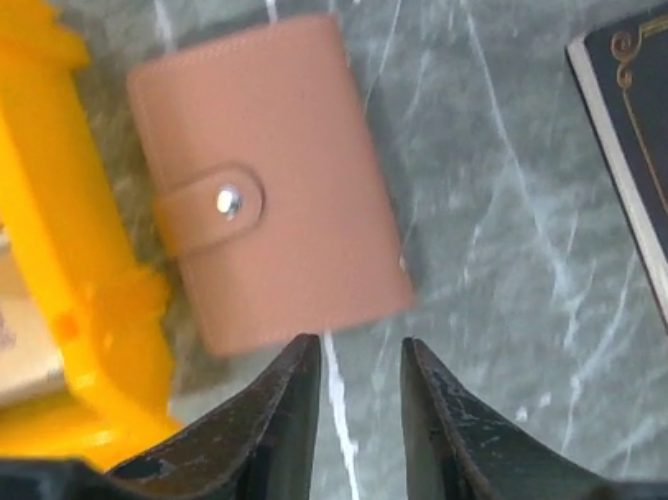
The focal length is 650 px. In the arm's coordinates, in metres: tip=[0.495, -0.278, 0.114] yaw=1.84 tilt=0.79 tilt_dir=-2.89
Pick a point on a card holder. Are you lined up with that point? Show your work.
Card holder: pixel (273, 211)
Going straight down, the gripper lands at: (369, 306)
Error right in the picture ≈ -0.032 m
Error up in the picture ≈ 0.033 m
Picture right, in the arm's axes = (cos(yaw), sin(yaw)) = (cos(1.84), sin(1.84)) = (-0.266, 0.964)
Picture up, in the arm's axes = (-sin(yaw), cos(yaw)) = (-0.964, -0.266)
Move = error right × picture right + error up × picture up = -0.032 × (-0.266, 0.964) + 0.033 × (-0.964, -0.266) = (-0.023, -0.040) m
Target = tip + move = (0.495, -0.278) + (-0.023, -0.040) = (0.472, -0.318) m
Length of the move = √((-0.023)² + (-0.040)²) = 0.046 m
Lined up (within 0.02 m)? 0.046 ≥ 0.02, so no
